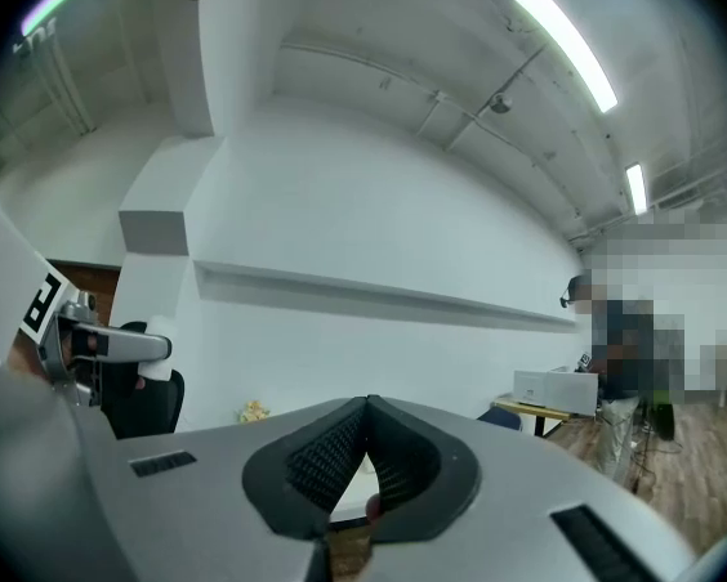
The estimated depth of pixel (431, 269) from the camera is 114 centimeters.
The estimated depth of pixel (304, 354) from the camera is 94 centimeters.
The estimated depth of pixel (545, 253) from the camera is 194 centimeters.
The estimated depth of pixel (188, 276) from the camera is 71 centimeters.
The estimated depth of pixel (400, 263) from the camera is 107 centimeters.
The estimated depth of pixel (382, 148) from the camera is 132 centimeters.
